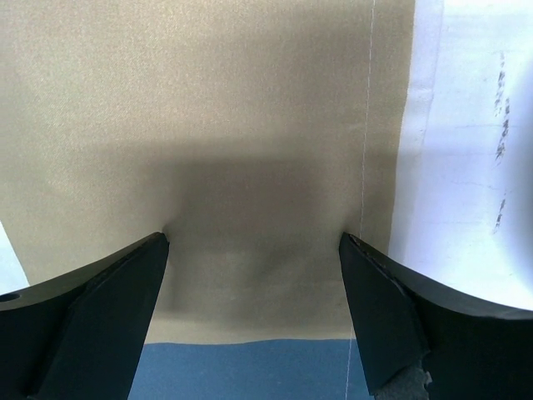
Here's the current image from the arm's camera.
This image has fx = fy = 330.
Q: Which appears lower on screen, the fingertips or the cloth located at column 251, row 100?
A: the fingertips
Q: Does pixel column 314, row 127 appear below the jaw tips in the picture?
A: no
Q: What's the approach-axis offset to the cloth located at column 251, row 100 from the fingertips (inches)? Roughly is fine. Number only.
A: 1
